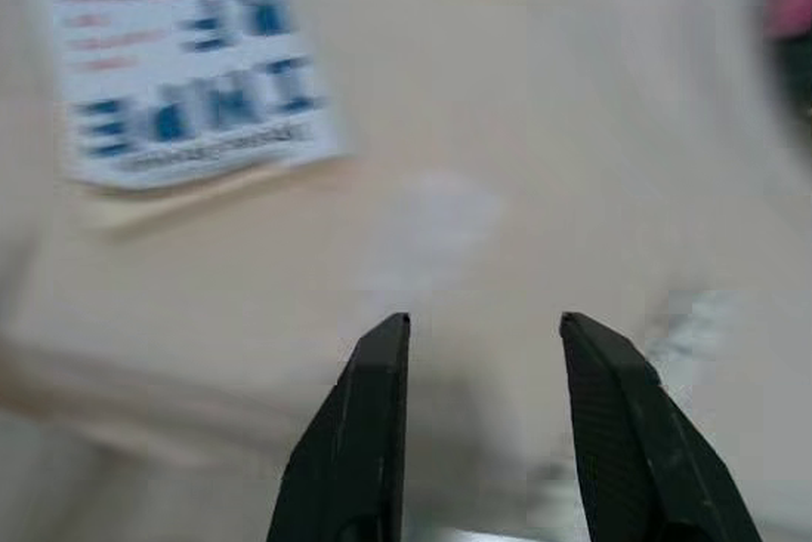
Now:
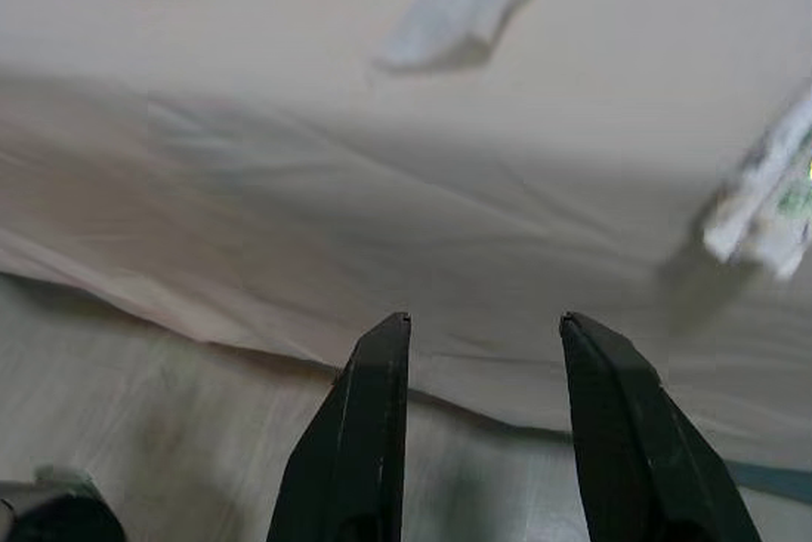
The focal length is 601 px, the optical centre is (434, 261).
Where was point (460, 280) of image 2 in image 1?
hidden
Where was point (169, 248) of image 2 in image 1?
[168, 423]
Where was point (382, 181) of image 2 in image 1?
hidden
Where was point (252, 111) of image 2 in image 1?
[241, 390]
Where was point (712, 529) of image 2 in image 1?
on the gripper
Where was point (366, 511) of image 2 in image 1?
on the gripper
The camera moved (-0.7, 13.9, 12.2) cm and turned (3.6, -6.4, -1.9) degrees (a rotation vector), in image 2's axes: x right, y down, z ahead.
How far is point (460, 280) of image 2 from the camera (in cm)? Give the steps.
Same point in image 1: hidden, so can't triangulate
Depth by eye ≈ 22.6 cm
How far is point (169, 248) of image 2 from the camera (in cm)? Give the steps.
Same point in image 1: (168, 423)
Lens distortion: small
Without the rotation = (168, 423) rotated by (-3.6, 6.4, 1.9) degrees = (235, 449)
Disparity in y = 449 - 248 = 201 px
Pixels from centre = 449 - 261 = 188 px
Depth = (focal length * move down - pixels from centre * move ahead) / disparity = (601 * 13.9 - 188 * 12.2) / 201 = (8353.9 - 2293.6) / 201 = 6060.3 / 201 = 30.2 cm
